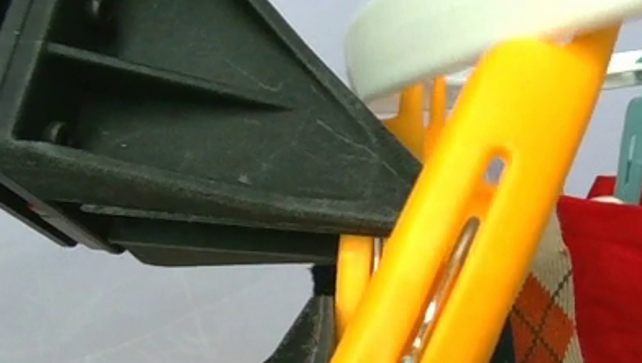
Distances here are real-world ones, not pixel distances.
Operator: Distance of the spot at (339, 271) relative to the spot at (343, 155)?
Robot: 0.023 metres.
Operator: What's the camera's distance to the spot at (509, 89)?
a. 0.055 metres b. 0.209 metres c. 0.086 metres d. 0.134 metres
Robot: c
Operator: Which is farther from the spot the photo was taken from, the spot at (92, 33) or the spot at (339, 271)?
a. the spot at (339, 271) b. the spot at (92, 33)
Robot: b
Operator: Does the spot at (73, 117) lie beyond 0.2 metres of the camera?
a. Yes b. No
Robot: b
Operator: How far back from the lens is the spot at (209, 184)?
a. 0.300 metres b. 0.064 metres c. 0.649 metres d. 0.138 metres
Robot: d
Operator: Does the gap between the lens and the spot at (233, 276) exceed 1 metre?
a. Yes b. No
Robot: b
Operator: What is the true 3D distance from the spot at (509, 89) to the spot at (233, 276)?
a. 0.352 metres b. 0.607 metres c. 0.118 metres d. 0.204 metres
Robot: b
